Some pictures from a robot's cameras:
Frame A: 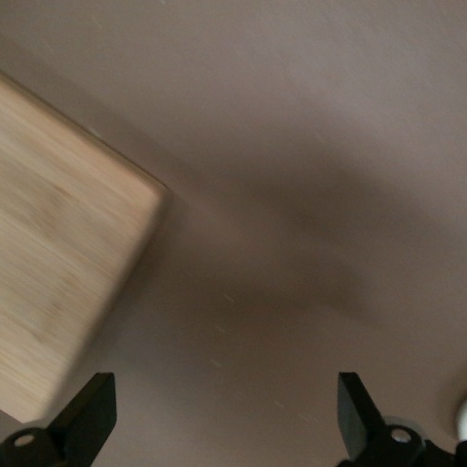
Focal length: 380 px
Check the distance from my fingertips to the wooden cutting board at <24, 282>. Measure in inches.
7.1

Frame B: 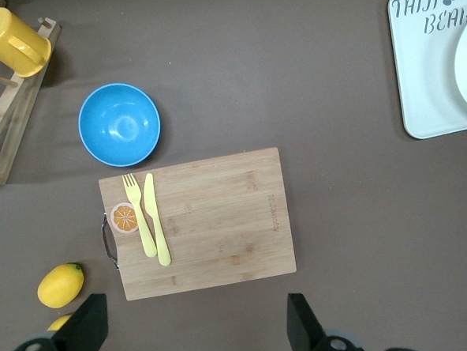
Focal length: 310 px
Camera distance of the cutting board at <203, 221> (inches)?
22.1

